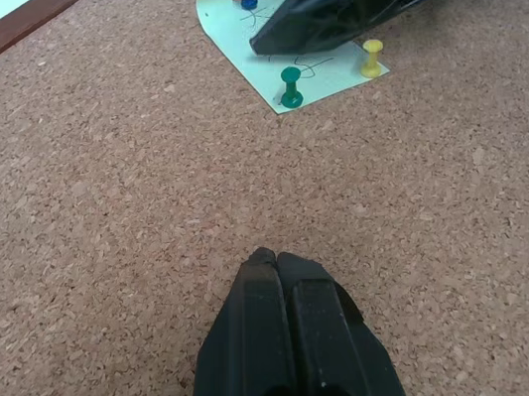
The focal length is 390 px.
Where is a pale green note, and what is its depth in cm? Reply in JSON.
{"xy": [329, 72], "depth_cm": 15.1}
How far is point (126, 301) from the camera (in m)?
0.104
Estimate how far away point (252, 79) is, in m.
0.150
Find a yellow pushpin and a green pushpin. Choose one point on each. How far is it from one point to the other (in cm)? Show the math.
Yellow pushpin: at (371, 69), depth: about 14.8 cm
Green pushpin: at (292, 97), depth: about 14.0 cm
Gap in the image plane: about 3.4 cm
Depth gap = 14.8 - 14.0 = 0.8 cm
Total distance = sqrt(gap in the image plane^2 + depth gap^2) = sqrt(3.4^2 + 0.8^2) = 3.5 cm
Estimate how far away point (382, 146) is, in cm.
13.0
